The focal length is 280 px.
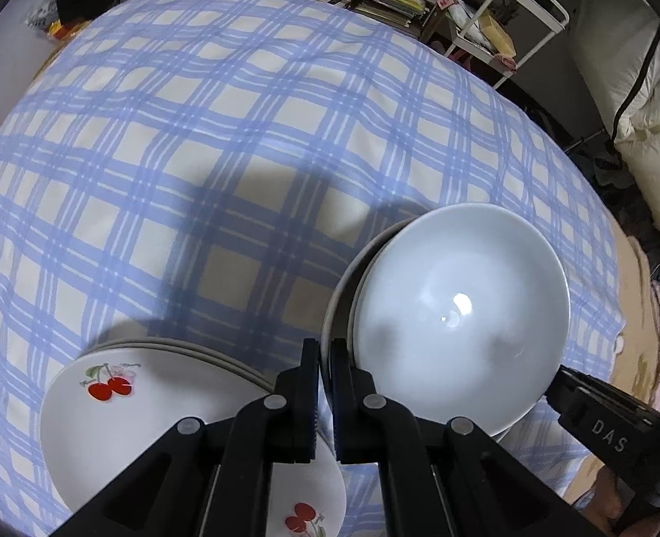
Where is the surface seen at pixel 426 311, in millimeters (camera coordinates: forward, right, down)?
(134, 49, 22)

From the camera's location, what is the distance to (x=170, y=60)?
15.8 cm

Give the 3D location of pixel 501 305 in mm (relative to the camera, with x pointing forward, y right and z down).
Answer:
(131, 94, 20)

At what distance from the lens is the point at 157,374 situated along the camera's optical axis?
0.110m

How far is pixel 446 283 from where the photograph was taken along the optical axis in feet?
0.436

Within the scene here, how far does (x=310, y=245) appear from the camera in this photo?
0.517 ft

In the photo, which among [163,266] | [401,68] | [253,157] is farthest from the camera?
[401,68]

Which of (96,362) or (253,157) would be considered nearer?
(96,362)

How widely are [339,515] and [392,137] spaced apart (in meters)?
0.254

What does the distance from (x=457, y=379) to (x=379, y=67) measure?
0.250 m

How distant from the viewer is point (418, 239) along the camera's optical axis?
11.6 cm

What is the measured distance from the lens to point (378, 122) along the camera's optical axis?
7.30 inches

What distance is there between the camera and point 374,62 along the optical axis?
0.653ft

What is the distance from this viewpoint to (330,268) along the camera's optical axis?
15.8 centimetres

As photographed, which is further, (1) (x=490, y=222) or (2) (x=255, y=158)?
(2) (x=255, y=158)

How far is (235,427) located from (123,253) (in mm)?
129

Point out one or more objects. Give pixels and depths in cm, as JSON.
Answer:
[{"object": "blue-checked cloth", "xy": [240, 139], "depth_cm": 15.7}]

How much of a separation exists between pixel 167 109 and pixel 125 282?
0.402 ft
